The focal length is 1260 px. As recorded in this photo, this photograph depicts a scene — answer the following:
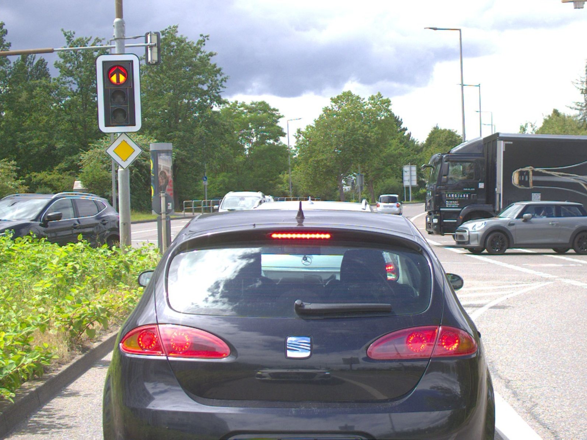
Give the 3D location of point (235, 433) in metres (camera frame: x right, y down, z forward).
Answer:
(-0.23, 0.83, 4.94)

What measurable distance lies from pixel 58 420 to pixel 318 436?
13.3ft

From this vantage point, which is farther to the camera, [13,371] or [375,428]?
[13,371]

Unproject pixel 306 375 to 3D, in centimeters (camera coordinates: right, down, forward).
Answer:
(5, 62, 501)

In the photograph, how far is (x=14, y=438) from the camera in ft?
26.0

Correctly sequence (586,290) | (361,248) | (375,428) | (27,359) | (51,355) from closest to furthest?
(375,428) < (361,248) < (27,359) < (51,355) < (586,290)

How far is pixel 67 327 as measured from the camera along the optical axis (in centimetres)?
1109

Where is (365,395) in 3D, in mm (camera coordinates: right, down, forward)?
(290, 700, 5044)

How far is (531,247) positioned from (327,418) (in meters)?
28.9

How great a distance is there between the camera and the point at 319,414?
4.99 m

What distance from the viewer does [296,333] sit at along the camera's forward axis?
5.04m

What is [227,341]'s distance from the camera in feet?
17.1

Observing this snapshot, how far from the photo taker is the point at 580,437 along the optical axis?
26.2 feet

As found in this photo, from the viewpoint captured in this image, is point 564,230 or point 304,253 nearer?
point 304,253

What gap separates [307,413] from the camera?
200 inches

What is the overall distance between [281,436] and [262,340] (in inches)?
15.9

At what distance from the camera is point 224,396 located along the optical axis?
508 centimetres

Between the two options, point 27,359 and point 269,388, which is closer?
point 269,388

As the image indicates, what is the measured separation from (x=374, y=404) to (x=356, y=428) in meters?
0.13

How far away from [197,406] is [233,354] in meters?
0.26

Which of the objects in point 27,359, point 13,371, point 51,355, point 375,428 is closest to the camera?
point 375,428

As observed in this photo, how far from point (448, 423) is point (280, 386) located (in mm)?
697

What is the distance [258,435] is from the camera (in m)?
4.97
